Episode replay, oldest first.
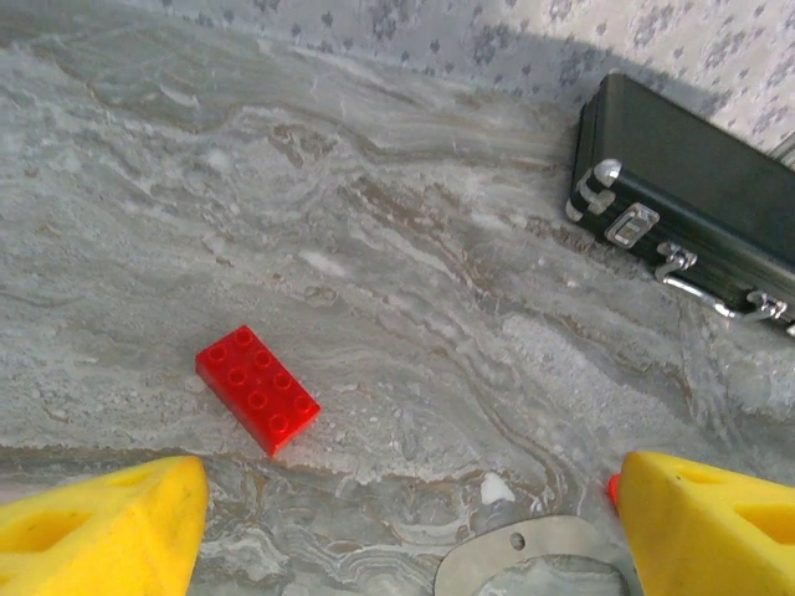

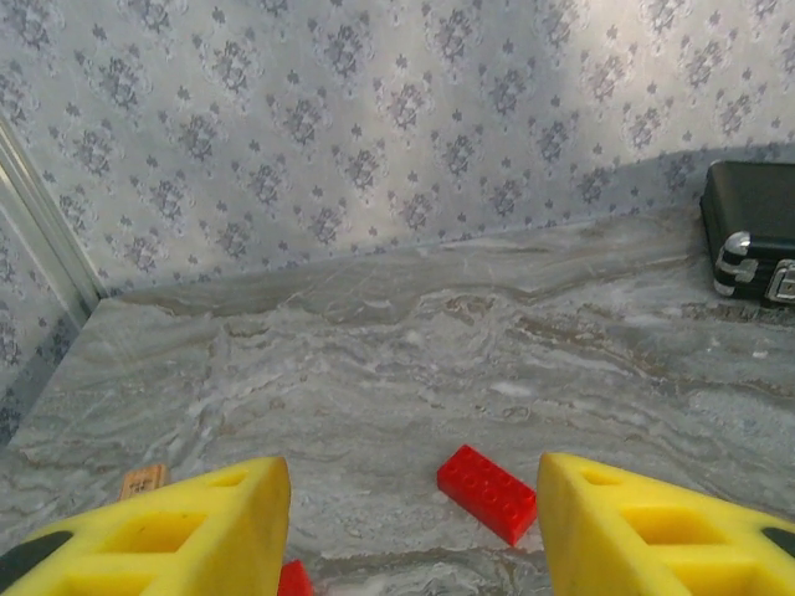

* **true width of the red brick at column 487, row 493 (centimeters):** 3.6
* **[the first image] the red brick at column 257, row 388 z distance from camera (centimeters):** 24.9
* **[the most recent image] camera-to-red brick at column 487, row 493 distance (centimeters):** 31.0
